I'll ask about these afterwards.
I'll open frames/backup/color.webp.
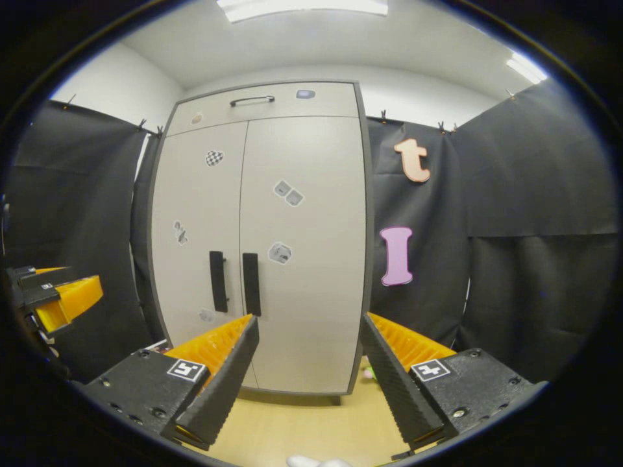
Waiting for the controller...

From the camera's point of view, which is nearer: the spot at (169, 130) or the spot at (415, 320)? The spot at (169, 130)
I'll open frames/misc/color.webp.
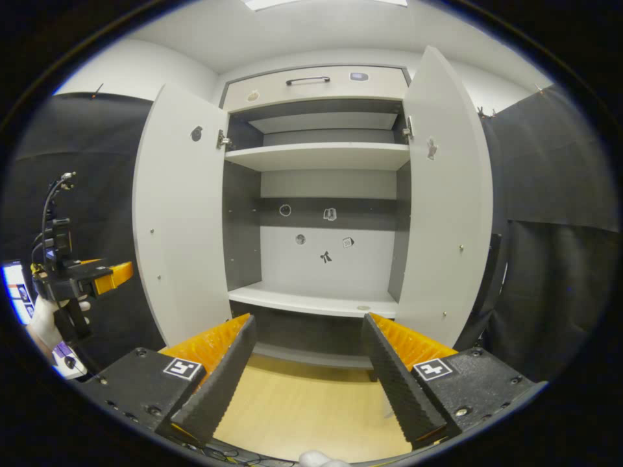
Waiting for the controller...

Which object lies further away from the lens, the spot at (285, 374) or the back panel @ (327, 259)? The back panel @ (327, 259)
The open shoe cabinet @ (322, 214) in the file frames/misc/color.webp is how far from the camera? Around 699 mm
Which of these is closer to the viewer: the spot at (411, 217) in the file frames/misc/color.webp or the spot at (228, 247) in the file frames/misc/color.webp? The spot at (411, 217) in the file frames/misc/color.webp
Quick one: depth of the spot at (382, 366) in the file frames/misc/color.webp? Around 90 mm
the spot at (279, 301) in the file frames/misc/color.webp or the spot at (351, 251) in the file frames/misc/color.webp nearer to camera The spot at (279, 301) in the file frames/misc/color.webp
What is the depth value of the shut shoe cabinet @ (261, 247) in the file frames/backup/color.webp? Around 394 mm
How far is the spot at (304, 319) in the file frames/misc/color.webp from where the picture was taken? Around 611 mm
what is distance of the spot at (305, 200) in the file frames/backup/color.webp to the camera Around 390 mm
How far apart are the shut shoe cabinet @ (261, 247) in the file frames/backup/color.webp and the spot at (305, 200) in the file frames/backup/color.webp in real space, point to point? Around 132 mm
